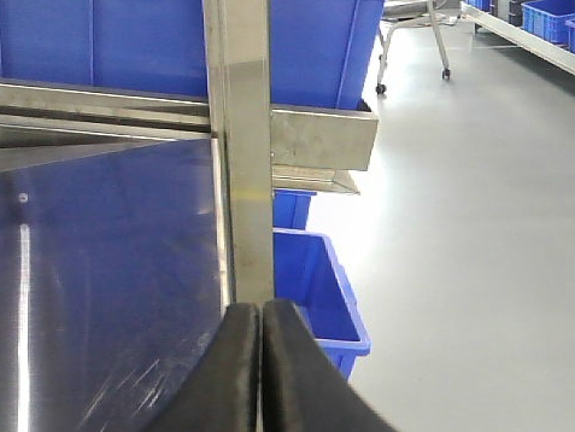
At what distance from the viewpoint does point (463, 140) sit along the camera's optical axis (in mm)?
2620

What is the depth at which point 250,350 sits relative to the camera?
0.096 metres

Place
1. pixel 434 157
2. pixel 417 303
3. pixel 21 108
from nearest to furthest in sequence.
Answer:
1. pixel 21 108
2. pixel 417 303
3. pixel 434 157

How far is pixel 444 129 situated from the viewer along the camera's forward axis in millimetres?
2732

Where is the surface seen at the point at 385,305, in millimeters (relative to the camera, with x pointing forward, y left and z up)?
(1607, -257, -238)

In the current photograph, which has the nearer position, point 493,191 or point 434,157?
point 493,191

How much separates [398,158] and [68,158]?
2.002 metres

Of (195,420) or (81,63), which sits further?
(81,63)

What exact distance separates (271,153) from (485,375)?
38.55 inches

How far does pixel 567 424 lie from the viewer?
1.278m

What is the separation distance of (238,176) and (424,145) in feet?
6.732

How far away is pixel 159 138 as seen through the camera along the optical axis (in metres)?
0.635

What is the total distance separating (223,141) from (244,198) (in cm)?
7.0

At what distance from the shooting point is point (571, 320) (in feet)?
5.150

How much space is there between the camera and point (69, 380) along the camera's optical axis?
1.034 ft

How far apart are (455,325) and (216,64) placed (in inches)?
45.59

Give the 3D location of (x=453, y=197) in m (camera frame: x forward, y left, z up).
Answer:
(2.163, -0.590, 0.067)

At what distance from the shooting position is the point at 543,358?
4.740 ft

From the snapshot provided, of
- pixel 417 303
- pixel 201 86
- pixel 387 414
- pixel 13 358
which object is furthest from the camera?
pixel 417 303

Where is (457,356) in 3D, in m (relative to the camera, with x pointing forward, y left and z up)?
(1.447, -0.398, -0.330)

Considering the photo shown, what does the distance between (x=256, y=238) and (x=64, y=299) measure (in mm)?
323

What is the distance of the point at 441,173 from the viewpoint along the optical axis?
2.332m
